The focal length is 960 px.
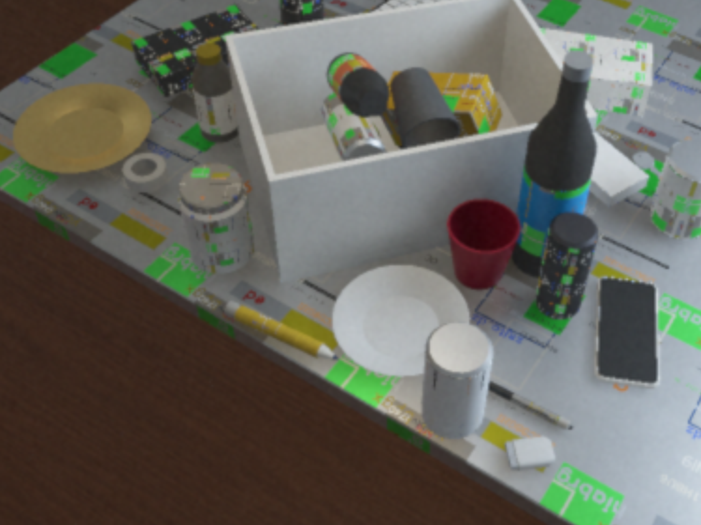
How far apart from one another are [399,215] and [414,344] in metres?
0.15

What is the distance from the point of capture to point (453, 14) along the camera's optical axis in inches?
48.29

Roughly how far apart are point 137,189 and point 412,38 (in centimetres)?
40.2

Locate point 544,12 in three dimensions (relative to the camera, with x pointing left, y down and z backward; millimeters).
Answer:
(-307, -397, -1481)

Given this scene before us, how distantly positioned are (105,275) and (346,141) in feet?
4.13

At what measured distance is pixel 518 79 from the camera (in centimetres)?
126.5

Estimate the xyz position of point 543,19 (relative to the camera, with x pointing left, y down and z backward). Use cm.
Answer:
(-30.2, -38.1, -146.9)

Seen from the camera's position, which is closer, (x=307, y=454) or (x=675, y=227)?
(x=675, y=227)

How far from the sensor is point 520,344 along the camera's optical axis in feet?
3.53

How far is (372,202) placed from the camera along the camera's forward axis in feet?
3.54

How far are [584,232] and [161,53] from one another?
0.68 meters

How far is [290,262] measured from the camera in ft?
3.67

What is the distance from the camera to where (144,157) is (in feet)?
4.12

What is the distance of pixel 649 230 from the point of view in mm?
1181

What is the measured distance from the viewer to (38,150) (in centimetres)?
128.0
